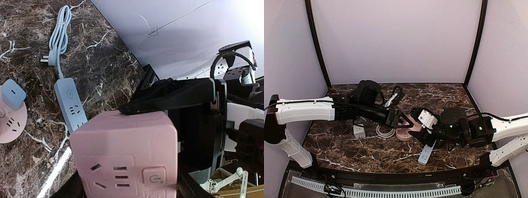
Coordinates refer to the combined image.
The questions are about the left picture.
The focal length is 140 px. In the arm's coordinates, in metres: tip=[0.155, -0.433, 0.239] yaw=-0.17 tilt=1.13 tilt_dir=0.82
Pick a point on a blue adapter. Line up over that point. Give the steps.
Blue adapter: pixel (12, 94)
Where the gripper would land: (44, 160)
Offset right in the image ≈ -0.090 m
Offset up in the image ≈ 0.088 m
Image right, in the arm's axes = (cos(yaw), sin(yaw)) = (cos(-0.17), sin(-0.17)) = (0.986, -0.169)
Image up, in the arm's axes = (-sin(yaw), cos(yaw)) = (0.169, 0.986)
Move = offset right × image right + offset up × image up = -0.090 × (0.986, -0.169) + 0.088 × (0.169, 0.986) = (-0.074, 0.102) m
Goal = tip + move = (0.155, -0.433) + (-0.074, 0.102) = (0.081, -0.331) m
Length of the move = √((-0.074)² + 0.102²) = 0.126 m
Lined up already (within 0.02 m)? 0.126 ≥ 0.02, so no
